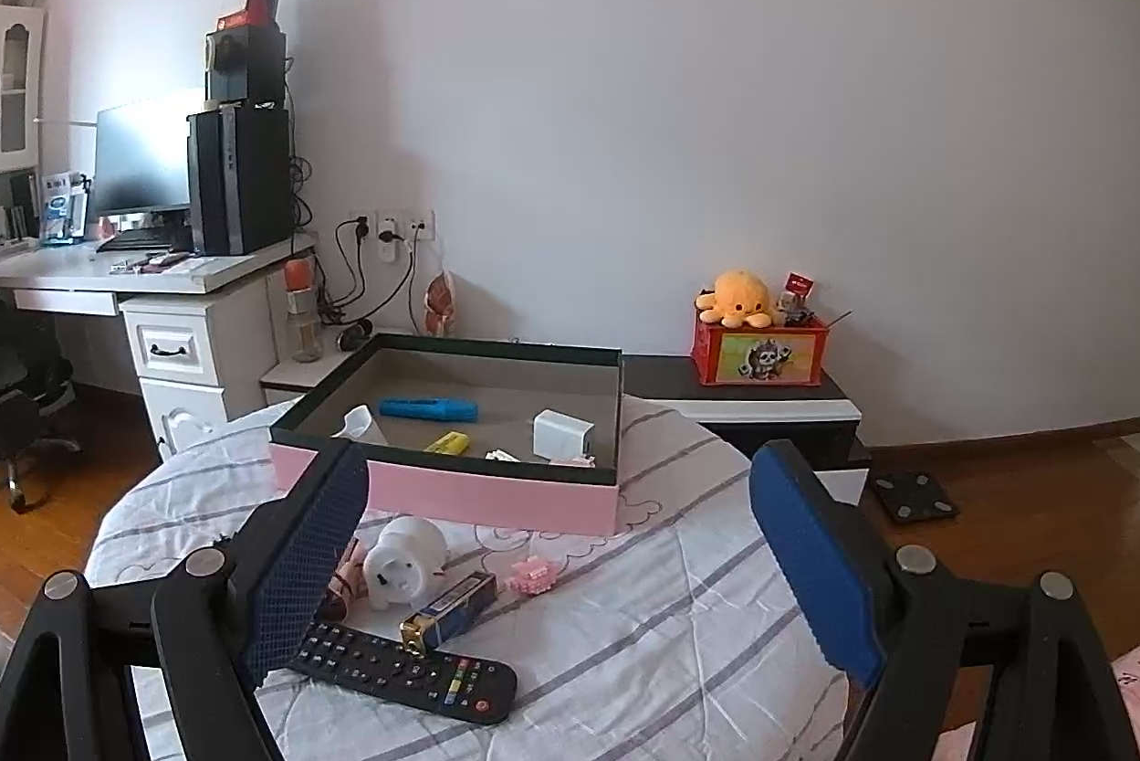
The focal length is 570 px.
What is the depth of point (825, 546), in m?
0.077
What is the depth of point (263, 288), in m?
1.275
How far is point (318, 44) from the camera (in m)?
1.413
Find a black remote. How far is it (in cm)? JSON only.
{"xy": [452, 685], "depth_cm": 24.2}
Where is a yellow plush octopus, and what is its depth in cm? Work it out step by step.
Location: (740, 301)
Endpoints: (736, 270), (736, 328)
Size in pixels = 328 - 270 = 58 px
Real size: about 14.2 cm
Depth = focal length * real size / size in pixels = 570 * 14.2 / 58 = 139.6 cm
